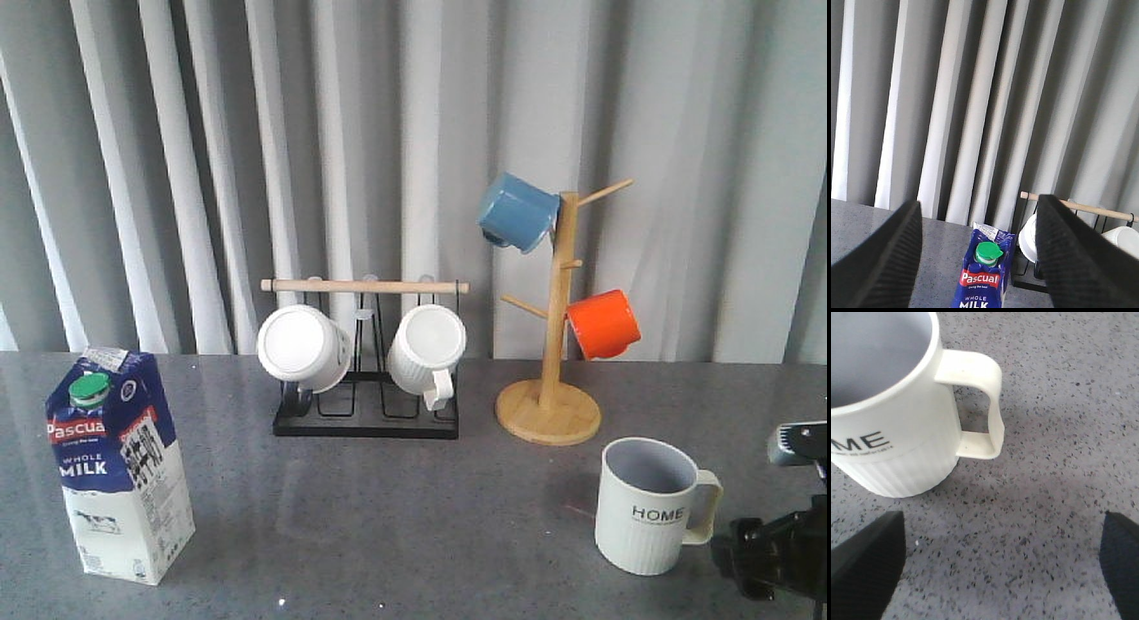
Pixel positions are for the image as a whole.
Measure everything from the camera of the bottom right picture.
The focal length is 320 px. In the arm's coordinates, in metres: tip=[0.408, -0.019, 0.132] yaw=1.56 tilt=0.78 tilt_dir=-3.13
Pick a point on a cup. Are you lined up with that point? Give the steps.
Cup: pixel (884, 434)
Spot straight below the gripper: (1014, 565)
Gap right in the picture ≈ -0.053 m
Gap up in the picture ≈ 0.046 m
Picture right, in the arm's axes = (cos(yaw), sin(yaw)) = (cos(1.56), sin(1.56)) = (0.011, 1.000)
Picture up, in the arm's axes = (-sin(yaw), cos(yaw)) = (-1.000, 0.011)
Move = gap right · picture right + gap up · picture up = -0.053 · (0.011, 1.000) + 0.046 · (-1.000, 0.011) = (-0.047, -0.052) m
Goal = tip + move = (0.408, -0.019) + (-0.047, -0.052) = (0.361, -0.071) m
Length of the move = √((-0.047)² + (-0.052)²) = 0.070 m
Lined up (within 0.02 m)? 0.070 ≥ 0.02, so no
